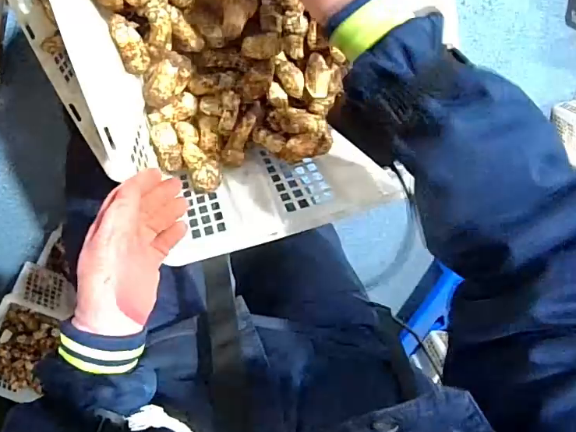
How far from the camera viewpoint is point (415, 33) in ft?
0.99

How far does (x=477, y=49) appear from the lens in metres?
1.18

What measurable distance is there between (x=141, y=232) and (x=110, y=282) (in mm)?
82

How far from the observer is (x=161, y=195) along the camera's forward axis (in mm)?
414

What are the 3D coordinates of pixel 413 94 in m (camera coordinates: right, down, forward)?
(0.087, -0.081, 0.313)

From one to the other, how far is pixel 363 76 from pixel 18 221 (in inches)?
40.79

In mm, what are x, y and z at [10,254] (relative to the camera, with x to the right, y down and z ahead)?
(-716, 108, 1098)

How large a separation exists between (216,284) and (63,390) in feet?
0.69

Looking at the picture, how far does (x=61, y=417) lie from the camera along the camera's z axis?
31.6 cm

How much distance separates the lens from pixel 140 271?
0.40 m

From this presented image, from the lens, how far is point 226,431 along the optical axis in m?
0.37

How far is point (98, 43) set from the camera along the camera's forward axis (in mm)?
413

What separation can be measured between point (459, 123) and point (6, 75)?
94.3cm

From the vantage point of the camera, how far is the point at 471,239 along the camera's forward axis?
1.034ft

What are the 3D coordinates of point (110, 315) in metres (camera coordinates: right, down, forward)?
(-0.132, 0.078, 0.342)

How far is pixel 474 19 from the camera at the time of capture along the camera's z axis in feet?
3.69

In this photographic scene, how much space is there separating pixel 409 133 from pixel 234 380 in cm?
26.3
